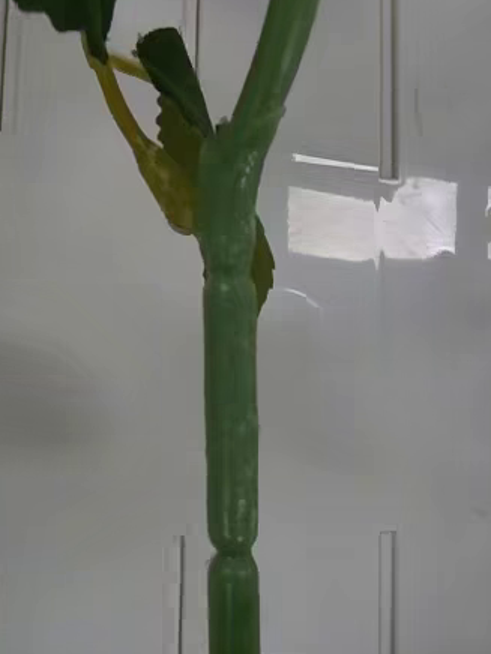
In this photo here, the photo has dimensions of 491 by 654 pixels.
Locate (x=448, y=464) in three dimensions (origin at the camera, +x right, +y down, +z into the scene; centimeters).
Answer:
(5.8, 4.0, 16.8)

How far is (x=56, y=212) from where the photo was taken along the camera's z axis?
0.511 ft

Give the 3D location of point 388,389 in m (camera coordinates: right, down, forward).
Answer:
(0.040, 0.018, 0.167)

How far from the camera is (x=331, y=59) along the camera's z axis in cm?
18.5

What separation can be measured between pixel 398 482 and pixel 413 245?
7.1 centimetres

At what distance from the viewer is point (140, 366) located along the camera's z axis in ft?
0.501

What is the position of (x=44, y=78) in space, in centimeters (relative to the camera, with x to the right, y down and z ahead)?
(-5.4, -6.6, 16.1)

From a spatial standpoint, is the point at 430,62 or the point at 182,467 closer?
the point at 182,467

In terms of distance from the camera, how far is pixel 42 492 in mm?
143

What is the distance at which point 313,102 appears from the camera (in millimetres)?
182

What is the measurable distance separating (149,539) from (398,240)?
112 millimetres

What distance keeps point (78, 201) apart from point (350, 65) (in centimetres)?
9.3

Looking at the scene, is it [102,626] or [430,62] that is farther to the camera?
[430,62]

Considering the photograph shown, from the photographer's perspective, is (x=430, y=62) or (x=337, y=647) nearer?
(x=337, y=647)

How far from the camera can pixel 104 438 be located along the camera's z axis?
14.8cm

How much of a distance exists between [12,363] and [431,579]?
12.8 cm

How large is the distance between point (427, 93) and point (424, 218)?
4.0cm

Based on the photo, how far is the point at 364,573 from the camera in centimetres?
15.7

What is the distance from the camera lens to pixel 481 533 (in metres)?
0.167

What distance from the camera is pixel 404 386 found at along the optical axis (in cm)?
16.8

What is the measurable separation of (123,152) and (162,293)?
4.0 cm
